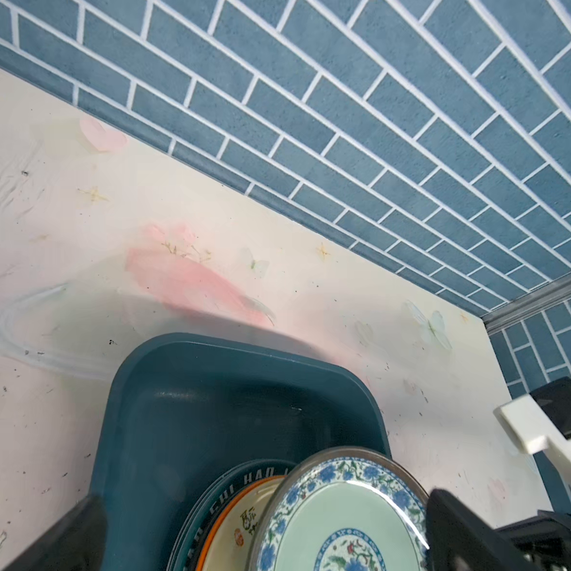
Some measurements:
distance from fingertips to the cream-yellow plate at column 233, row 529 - 166 mm
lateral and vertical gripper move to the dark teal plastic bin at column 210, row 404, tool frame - 48 mm left; 120 mm down
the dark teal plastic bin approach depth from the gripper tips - 181 mm
